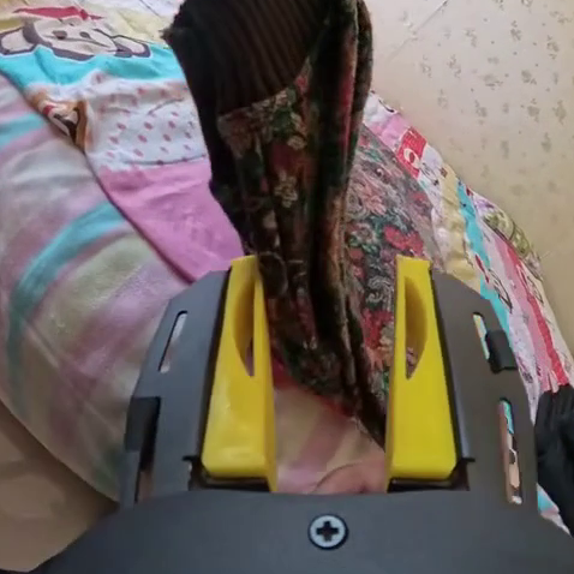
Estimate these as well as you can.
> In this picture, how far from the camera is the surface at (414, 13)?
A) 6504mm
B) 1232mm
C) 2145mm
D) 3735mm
B
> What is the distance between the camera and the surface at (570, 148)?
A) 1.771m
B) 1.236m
B
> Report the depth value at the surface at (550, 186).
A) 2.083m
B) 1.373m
B
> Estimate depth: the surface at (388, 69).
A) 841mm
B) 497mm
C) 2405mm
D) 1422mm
D
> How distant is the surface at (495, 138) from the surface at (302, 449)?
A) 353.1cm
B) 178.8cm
B
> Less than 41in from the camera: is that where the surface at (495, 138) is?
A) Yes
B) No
B
